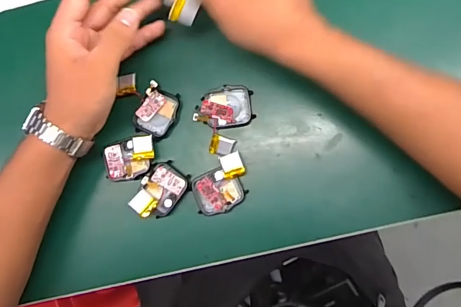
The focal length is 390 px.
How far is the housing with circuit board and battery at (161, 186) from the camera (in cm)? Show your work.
Edges: (175, 169), (140, 216)
Actual size: about 5.4 cm
Size in pixels = sqrt((175 - 140)^2 + (216 - 169)^2) = 59 px
Depth = focal length * actual size / size in pixels = 390 * 5.4 / 59 = 35.7 cm
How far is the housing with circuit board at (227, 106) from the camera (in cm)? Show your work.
Edges: (192, 115), (255, 115)
Actual size: about 5.9 cm
Size in pixels = 255 - 192 = 63 px
Depth = focal length * actual size / size in pixels = 390 * 5.9 / 63 = 36.5 cm
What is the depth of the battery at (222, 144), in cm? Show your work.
Edges: (210, 142), (232, 150)
Actual size: about 2.2 cm
Size in pixels = sqrt((232 - 210)^2 + (150 - 142)^2) = 23 px
Depth = focal length * actual size / size in pixels = 390 * 2.2 / 23 = 37.3 cm
